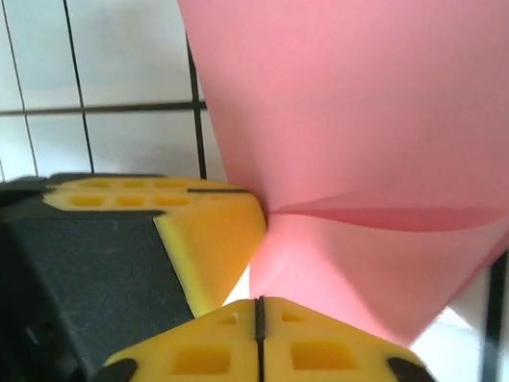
Seen from the camera, the pink-red paper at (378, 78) lies at a depth of 9.3 centimetres.
To grasp the pink-red paper, the jaws have to slide right.
To point straight at the pink-red paper, the robot's hand shifts in its camera picture up.
